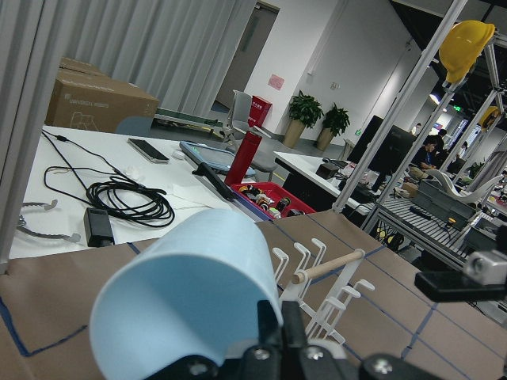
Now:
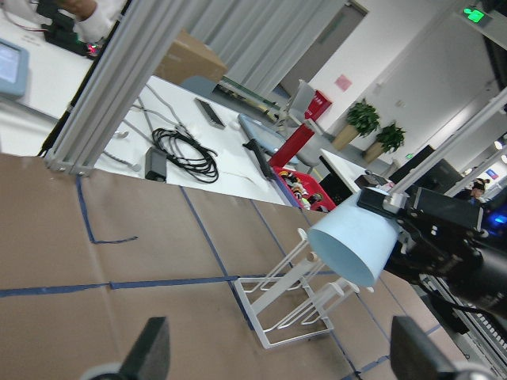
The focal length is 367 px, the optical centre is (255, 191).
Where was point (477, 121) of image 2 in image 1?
[414, 79]
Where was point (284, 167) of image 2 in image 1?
[242, 182]
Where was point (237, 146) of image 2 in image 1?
[187, 176]
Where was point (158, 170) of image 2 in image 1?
[100, 232]
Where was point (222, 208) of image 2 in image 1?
hidden
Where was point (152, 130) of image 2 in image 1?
[85, 188]
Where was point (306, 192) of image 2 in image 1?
[272, 201]
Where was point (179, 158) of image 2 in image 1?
[123, 210]
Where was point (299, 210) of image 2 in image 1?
[270, 222]
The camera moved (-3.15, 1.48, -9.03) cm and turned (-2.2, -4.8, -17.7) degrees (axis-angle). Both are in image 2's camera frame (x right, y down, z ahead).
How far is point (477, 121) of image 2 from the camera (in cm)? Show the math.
In image 1: (414, 79)
Lens distortion: small
Without the rotation = (414, 79) rotated by (2.2, 4.8, 17.7) degrees = (484, 120)
Disparity in x = 484 - 477 = 7 px, too small to triangulate
Depth by eye ≈ 125.1 cm
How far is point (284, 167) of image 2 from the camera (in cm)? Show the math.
In image 1: (242, 182)
Lens distortion: small
Without the rotation = (242, 182) rotated by (2.2, 4.8, 17.7) degrees = (278, 169)
Disparity in x = 278 - 284 = -6 px, too small to triangulate
Depth by eye ≈ 152.7 cm
